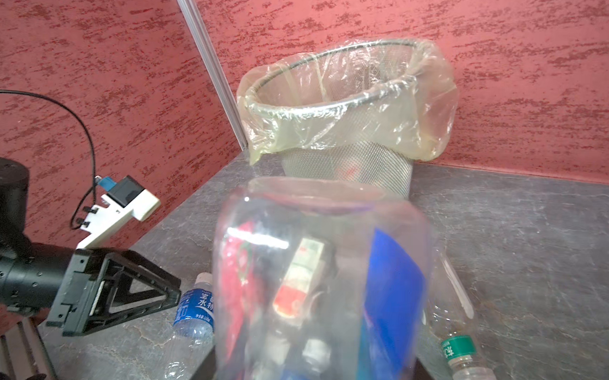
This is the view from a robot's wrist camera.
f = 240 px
[request] Which is nearest the camera out of the surface at (224, 190) and the surface at (418, 72)?
(1) the surface at (418, 72) (2) the surface at (224, 190)
[reply] 1
[request] Which is nearest the camera out of the surface at (254, 372) and the surface at (460, 7)?
(1) the surface at (460, 7) (2) the surface at (254, 372)
[reply] 2
[request] Which is nearest the camera out of the surface at (514, 311) and the surface at (114, 86)?
(1) the surface at (514, 311) (2) the surface at (114, 86)
[reply] 1
[request] Find the distance between the surface at (358, 21) and the camera.
(1) 50 centimeters (2) 79 centimeters
[reply] 1
[request] need distance the surface at (224, 190) to the surface at (254, 372)
(1) 70 centimeters (2) 146 centimeters
[reply] 1
